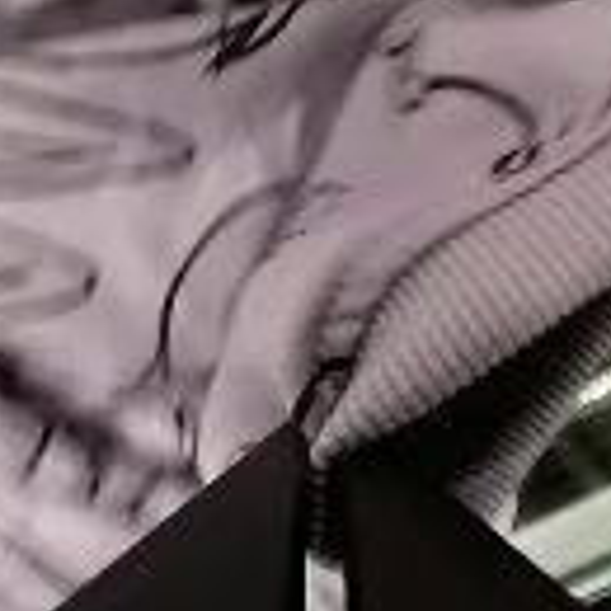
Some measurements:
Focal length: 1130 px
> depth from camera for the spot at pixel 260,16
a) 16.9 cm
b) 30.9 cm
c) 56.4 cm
b
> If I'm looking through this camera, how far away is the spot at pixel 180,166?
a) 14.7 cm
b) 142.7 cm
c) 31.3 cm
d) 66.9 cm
c
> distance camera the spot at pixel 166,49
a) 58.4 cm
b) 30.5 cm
b
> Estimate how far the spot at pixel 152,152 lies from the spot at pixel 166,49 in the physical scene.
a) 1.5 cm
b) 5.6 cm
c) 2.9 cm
c
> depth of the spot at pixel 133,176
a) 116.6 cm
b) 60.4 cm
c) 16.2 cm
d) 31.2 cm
d
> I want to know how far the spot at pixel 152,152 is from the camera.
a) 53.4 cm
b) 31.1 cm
b
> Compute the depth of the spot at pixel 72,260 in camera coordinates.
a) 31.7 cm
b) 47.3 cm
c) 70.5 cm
a
